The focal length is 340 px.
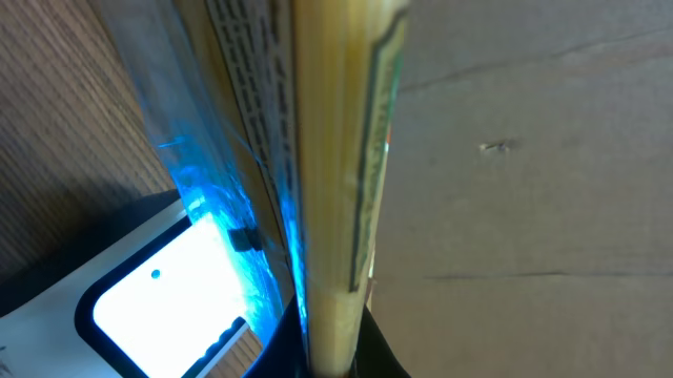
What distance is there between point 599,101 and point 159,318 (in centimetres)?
24.0

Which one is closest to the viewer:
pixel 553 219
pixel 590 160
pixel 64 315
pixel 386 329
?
pixel 64 315

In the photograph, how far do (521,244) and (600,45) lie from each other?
0.395 feet

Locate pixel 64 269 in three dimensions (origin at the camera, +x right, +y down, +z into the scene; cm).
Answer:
(-11.5, 3.5, 14.5)

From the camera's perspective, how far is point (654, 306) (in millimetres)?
211

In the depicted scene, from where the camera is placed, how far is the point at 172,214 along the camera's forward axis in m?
0.162

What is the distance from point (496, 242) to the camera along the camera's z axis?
225 mm

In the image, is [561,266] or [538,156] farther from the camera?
[561,266]

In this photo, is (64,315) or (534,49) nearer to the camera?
(64,315)

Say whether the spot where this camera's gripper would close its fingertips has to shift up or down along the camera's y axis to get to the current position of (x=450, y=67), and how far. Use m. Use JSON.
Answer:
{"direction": "up", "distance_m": 0.100}

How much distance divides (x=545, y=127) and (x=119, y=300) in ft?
0.738

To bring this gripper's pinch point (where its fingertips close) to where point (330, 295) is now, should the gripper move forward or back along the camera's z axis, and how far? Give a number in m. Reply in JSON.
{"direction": "back", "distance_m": 0.033}

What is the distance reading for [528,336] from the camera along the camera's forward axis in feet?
0.832

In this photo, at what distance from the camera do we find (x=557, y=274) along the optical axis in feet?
0.729

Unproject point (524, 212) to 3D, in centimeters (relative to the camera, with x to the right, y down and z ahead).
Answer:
(11.7, 1.6, 20.9)

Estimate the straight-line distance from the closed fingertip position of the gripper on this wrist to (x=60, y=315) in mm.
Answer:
112

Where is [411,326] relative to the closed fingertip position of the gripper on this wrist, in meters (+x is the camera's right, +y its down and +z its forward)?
(0.066, 0.082, 0.192)

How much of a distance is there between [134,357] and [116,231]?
0.193 feet

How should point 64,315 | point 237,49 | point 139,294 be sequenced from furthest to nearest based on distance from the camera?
1. point 139,294
2. point 64,315
3. point 237,49

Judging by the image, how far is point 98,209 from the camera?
0.685 feet

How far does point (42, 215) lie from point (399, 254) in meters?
0.222

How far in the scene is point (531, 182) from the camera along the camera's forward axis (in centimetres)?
19.9

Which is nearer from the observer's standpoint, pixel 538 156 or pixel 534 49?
pixel 534 49

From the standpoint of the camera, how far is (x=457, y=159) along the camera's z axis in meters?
0.207

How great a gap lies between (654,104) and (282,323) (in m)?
0.201

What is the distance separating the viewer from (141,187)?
0.236 meters

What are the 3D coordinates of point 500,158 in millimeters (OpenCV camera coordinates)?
(97, -17, 198)
